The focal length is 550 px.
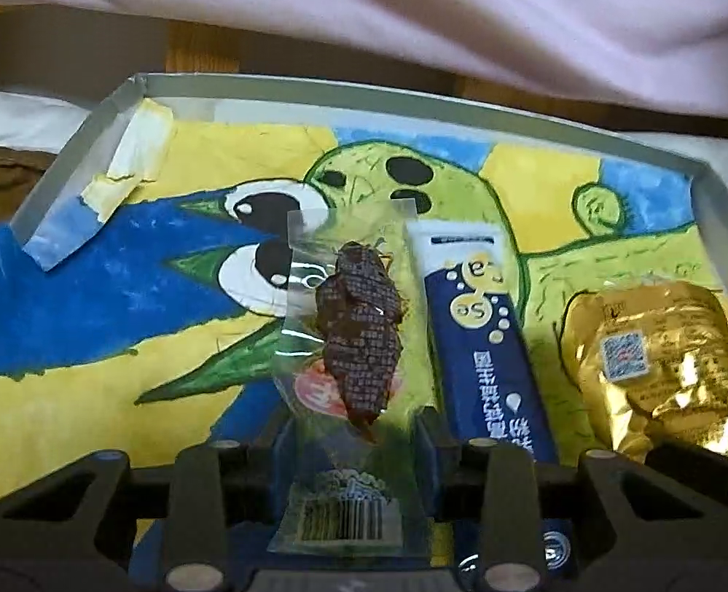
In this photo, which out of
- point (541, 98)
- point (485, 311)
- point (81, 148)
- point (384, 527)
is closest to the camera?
point (384, 527)

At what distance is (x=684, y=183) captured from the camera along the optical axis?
0.944ft

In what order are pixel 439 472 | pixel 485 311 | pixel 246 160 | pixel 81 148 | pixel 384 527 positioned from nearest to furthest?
pixel 439 472 < pixel 384 527 < pixel 485 311 < pixel 81 148 < pixel 246 160

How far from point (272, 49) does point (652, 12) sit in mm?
250

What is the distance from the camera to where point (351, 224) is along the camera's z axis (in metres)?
0.250

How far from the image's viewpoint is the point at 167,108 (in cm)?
28.1

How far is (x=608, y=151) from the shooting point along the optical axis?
29.0cm

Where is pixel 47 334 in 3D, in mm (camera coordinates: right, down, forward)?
(-122, 15, 183)

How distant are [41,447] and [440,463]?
0.134 m

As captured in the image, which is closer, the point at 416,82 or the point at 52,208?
the point at 52,208

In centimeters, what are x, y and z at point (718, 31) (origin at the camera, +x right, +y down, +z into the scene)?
(26.2, -19.3, 30.0)

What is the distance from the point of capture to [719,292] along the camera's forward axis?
249 mm

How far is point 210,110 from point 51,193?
0.365ft

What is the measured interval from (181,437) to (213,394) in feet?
0.066

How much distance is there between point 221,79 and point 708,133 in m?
0.341

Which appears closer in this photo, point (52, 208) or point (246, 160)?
point (52, 208)

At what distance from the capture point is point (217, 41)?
0.282 meters

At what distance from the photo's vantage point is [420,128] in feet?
0.958

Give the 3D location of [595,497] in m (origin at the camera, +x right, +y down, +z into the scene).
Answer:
(0.039, 0.034, 0.080)

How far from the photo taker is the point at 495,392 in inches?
7.28

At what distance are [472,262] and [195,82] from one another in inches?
7.23

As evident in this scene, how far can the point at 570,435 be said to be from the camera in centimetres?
18.7

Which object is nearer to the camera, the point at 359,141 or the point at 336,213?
the point at 336,213
